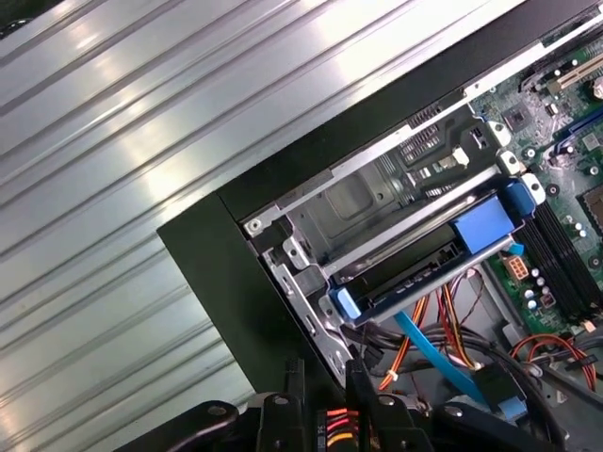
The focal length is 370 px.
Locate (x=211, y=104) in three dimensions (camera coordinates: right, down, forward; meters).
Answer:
(-0.086, -0.121, 0.353)

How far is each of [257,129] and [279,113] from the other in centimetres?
2.5

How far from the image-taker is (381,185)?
1.133ft

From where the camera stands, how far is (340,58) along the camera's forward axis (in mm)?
350

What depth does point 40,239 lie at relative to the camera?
359 mm

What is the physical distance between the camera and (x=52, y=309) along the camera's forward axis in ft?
1.178

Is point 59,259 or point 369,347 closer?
point 369,347

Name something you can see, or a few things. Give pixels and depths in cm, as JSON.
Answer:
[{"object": "cage", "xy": [349, 203], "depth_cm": 34.7}, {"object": "disk", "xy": [424, 264], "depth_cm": 19.7}]

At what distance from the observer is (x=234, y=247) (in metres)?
0.179

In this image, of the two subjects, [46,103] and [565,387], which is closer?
[565,387]

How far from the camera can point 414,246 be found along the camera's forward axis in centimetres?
19.7

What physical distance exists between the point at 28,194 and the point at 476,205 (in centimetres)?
39.3

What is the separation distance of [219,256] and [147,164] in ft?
0.723

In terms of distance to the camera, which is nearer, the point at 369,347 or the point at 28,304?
the point at 369,347

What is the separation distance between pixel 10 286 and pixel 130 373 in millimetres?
145

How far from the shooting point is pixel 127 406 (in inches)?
14.11

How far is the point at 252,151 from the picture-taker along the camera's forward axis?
1.159 feet

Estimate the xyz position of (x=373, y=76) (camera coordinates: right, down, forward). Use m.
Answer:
(0.068, -0.145, 0.350)
